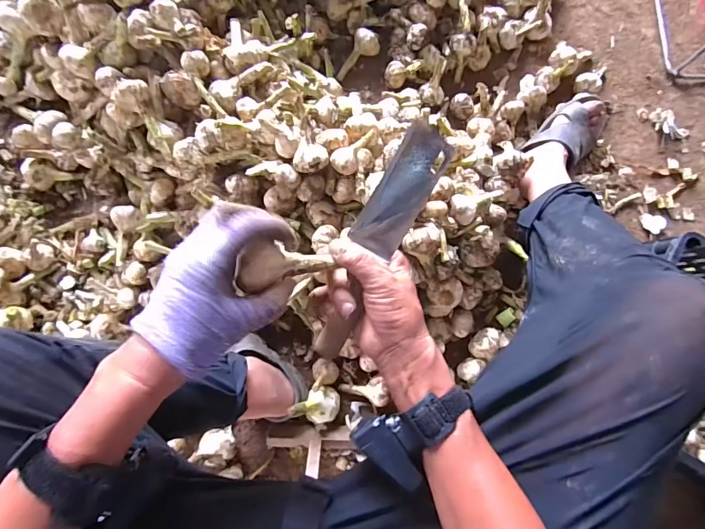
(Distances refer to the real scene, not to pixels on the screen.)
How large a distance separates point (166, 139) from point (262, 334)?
0.374 m

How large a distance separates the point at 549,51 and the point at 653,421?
807mm

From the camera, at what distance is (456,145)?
0.680m

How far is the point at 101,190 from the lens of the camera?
2.459 ft

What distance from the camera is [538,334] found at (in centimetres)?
42.8

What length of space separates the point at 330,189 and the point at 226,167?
7.70 inches

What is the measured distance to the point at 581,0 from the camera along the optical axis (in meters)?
0.838

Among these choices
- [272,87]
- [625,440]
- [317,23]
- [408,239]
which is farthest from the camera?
[317,23]

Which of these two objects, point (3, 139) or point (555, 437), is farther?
point (3, 139)

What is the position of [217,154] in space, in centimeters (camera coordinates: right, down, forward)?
(-22.0, -18.1, 65.5)

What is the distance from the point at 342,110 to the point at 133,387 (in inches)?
22.07

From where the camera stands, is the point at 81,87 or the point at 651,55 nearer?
the point at 81,87

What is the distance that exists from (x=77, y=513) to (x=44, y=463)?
38 millimetres

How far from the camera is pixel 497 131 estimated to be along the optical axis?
0.776 m

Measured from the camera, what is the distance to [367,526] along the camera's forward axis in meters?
0.368

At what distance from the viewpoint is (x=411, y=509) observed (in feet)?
1.225

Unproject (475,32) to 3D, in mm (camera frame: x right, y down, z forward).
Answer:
(246, -460, 758)

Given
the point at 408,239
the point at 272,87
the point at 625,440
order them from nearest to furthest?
the point at 625,440 < the point at 408,239 < the point at 272,87

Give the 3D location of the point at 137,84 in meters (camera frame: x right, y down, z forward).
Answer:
(-0.335, -0.283, 0.628)

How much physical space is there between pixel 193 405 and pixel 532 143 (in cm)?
72.1

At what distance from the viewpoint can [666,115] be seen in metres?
0.792

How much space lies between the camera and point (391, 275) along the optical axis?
36.1cm
